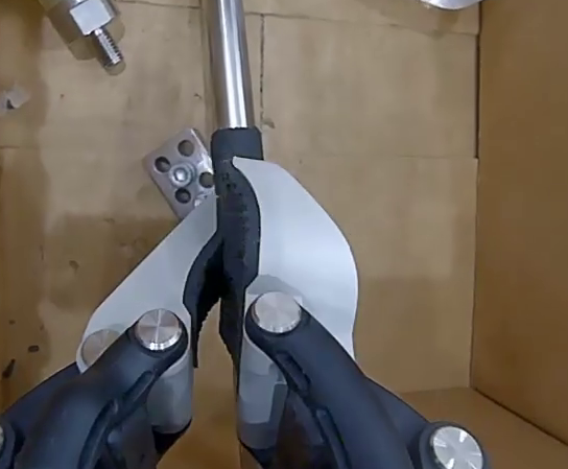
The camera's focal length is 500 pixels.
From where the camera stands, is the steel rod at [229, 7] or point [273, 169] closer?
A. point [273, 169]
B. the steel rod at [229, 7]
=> A
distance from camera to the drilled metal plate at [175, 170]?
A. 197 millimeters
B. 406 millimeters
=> A
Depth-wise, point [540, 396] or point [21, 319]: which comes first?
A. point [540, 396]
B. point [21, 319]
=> B
